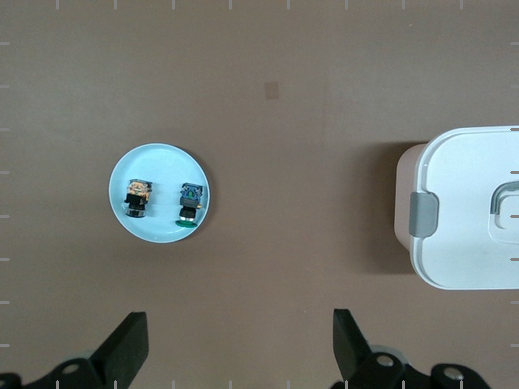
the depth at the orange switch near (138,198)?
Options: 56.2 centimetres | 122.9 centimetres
56.2 centimetres
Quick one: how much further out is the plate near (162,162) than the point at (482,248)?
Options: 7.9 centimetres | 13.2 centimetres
13.2 centimetres
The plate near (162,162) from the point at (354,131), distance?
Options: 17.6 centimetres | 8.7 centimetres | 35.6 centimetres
35.6 centimetres
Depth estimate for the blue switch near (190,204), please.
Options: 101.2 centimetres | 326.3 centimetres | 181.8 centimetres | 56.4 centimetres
56.4 centimetres
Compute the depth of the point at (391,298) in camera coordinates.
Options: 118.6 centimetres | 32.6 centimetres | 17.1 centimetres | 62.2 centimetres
62.2 centimetres
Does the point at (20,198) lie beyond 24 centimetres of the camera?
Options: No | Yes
Yes
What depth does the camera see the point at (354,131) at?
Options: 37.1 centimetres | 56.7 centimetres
56.7 centimetres
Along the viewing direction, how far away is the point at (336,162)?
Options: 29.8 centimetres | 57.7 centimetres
57.7 centimetres
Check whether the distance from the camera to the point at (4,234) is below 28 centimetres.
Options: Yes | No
No
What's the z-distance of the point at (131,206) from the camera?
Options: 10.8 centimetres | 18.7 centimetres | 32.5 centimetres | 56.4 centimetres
56.4 centimetres
